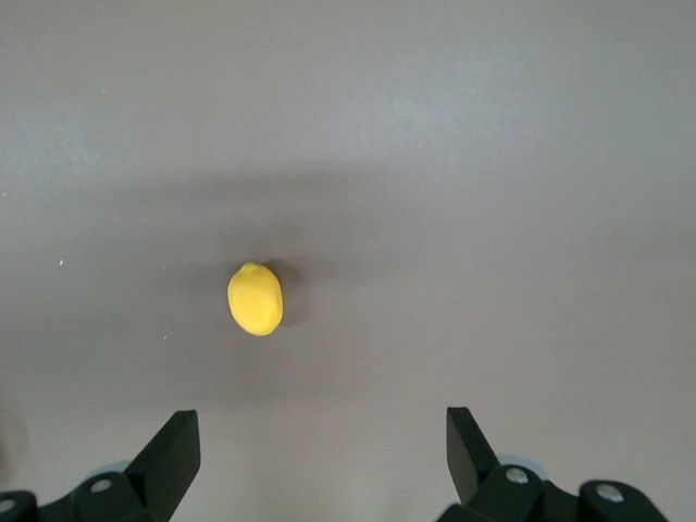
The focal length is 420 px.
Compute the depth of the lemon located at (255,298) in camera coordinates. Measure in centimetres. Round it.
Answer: Approx. 48 cm
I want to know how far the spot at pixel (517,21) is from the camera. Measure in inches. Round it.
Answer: Approx. 18 in
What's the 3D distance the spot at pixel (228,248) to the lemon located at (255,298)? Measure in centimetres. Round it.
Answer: Approx. 8 cm
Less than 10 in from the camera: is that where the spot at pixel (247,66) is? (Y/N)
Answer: N
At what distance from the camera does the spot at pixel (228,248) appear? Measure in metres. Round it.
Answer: Approx. 0.53 m
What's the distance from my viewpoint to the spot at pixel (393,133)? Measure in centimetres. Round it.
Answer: Approx. 49 cm
